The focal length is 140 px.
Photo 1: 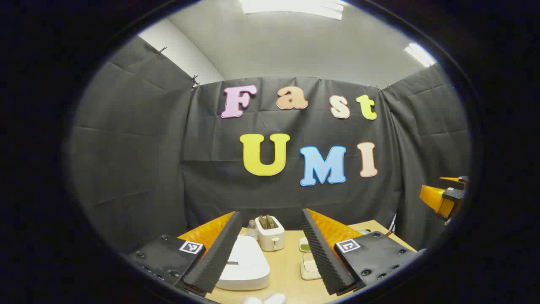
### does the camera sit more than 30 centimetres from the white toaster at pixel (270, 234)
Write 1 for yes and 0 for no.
1

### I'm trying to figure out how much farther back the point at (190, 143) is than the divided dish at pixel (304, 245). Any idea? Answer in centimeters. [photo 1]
40.9

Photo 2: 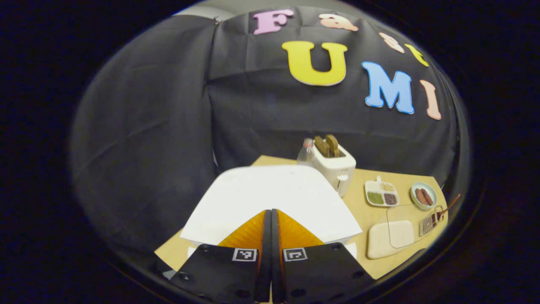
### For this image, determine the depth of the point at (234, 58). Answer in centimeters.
61.9

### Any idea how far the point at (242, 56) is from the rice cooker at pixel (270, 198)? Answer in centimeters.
86.5

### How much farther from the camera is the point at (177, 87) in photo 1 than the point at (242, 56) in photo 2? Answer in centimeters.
25.1

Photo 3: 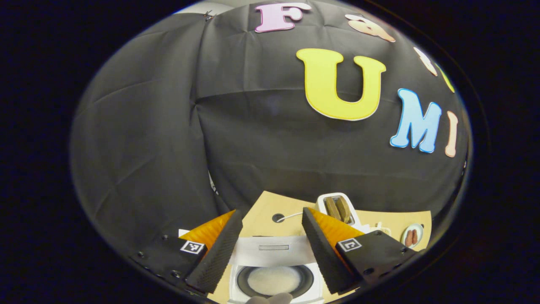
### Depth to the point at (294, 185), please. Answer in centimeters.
67.2

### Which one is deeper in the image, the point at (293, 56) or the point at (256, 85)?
point at (256, 85)

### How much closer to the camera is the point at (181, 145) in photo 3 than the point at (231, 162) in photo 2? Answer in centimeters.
37.6

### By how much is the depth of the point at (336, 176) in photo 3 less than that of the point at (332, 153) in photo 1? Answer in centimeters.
36.6

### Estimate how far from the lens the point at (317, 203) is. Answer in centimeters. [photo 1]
91.1

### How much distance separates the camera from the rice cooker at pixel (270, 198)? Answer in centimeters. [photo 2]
21.9

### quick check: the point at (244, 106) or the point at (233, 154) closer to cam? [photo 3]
point at (244, 106)

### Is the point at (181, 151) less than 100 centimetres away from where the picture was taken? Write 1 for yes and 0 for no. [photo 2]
1

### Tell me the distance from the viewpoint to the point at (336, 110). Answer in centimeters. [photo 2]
61.3

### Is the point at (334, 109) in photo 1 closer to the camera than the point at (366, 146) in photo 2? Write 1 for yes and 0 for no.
0

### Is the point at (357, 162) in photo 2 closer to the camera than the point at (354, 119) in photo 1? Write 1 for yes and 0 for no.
1

